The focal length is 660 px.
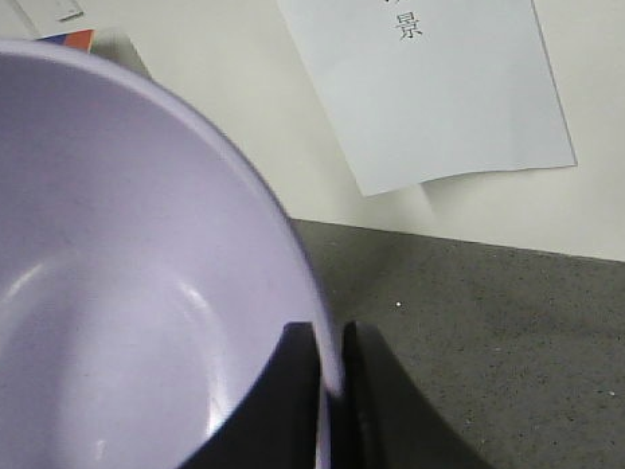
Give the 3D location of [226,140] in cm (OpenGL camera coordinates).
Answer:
(-1.4, 1.6, -11.4)

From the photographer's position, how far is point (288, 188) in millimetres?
907

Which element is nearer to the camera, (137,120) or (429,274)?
(137,120)

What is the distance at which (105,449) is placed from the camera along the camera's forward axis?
162 millimetres

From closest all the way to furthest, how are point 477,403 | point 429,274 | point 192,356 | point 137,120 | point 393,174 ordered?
1. point 137,120
2. point 192,356
3. point 477,403
4. point 393,174
5. point 429,274

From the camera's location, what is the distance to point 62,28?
96.8 centimetres

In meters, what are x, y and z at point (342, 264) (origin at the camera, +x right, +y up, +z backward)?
(0.037, -0.036, -0.812)

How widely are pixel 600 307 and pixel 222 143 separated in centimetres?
55.0

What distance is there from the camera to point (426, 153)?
2.058ft

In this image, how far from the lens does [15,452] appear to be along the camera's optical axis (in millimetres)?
165

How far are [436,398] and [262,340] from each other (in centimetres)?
46.4

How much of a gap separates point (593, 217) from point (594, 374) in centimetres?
15.0

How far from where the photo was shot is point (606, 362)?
21.23 inches

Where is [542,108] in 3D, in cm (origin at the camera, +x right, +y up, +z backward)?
(19.4, 10.7, -55.5)

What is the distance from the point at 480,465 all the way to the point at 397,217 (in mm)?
728

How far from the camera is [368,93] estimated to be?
1.952 feet

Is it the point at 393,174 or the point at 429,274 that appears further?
the point at 429,274

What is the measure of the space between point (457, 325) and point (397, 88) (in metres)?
0.233

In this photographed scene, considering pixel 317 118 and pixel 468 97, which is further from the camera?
pixel 317 118

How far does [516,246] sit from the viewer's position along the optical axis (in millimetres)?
696

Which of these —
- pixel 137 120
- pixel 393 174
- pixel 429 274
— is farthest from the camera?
pixel 429 274

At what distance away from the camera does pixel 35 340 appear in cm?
16.9

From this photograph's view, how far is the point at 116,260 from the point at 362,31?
1.449ft
